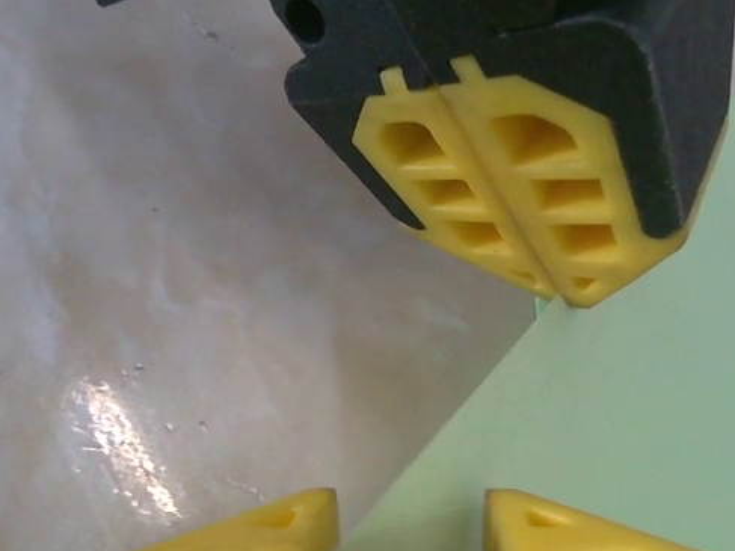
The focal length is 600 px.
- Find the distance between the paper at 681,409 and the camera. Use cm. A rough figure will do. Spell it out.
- Sixteen centimetres.
